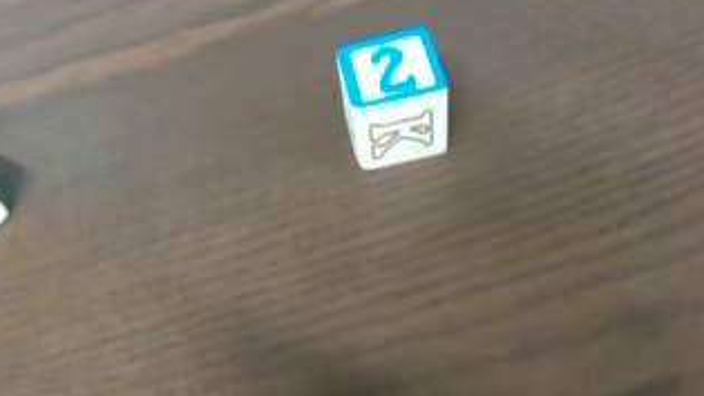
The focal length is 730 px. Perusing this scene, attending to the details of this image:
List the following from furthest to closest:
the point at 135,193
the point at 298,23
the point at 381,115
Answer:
1. the point at 298,23
2. the point at 135,193
3. the point at 381,115

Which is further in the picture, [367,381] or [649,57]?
[649,57]

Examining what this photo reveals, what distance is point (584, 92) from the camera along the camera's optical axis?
0.847 ft

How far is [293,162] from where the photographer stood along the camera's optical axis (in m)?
0.254

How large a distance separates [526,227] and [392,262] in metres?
0.041

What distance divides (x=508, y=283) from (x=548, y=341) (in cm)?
2.1

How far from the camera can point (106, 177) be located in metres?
0.259

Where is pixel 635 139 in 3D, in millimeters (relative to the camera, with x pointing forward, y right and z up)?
(244, 86, 17)

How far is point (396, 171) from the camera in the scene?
0.809ft

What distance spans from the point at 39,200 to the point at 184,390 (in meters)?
0.101

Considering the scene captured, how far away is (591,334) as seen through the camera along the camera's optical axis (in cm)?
20.6

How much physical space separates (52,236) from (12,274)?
0.019 meters

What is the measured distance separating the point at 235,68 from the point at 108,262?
0.095m

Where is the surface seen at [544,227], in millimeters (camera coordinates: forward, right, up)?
(228, 56, -9)

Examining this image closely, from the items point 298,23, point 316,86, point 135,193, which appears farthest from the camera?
point 298,23

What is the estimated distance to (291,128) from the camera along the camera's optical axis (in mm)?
264

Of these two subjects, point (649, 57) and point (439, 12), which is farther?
point (439, 12)

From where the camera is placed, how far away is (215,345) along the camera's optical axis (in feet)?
0.702

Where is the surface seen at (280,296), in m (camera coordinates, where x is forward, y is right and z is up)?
(0.222, -0.022, -0.030)

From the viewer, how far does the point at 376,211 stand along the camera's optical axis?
23.8 cm

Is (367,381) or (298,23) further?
(298,23)

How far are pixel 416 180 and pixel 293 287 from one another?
54mm

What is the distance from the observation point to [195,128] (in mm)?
269
